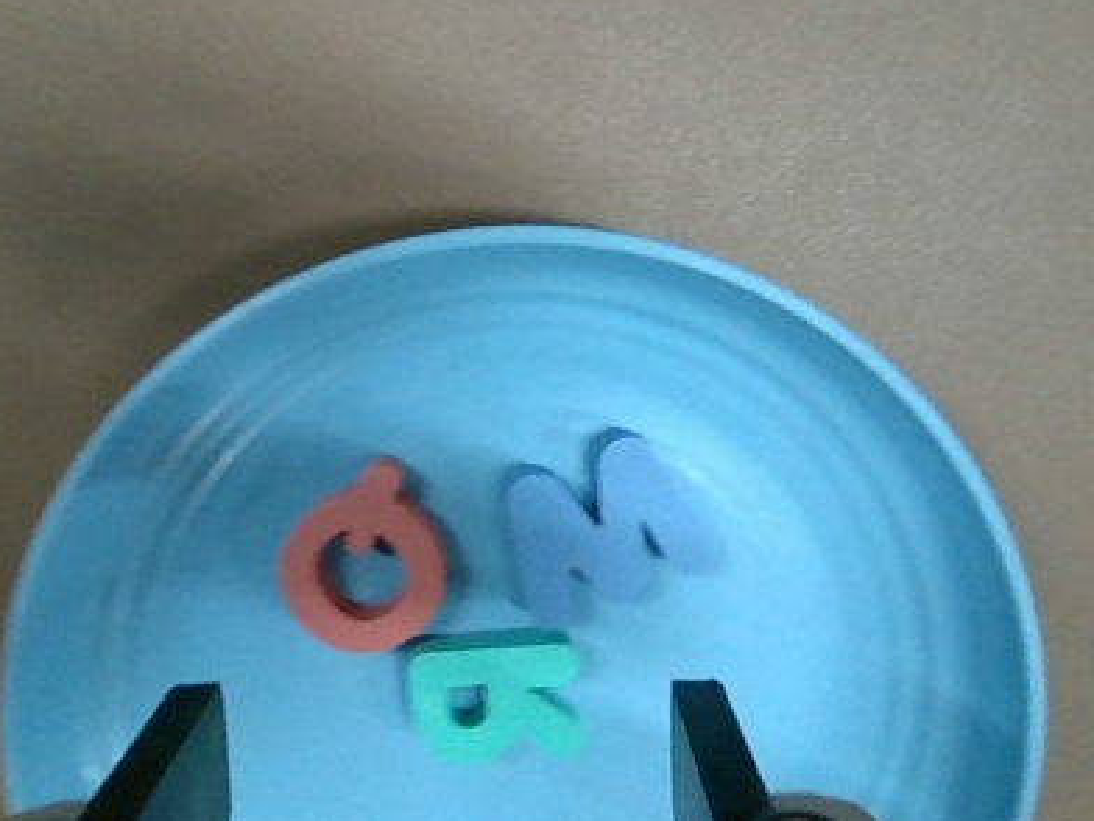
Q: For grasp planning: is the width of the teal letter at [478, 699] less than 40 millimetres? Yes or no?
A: Yes.
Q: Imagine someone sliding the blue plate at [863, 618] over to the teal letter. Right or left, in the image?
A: Left.
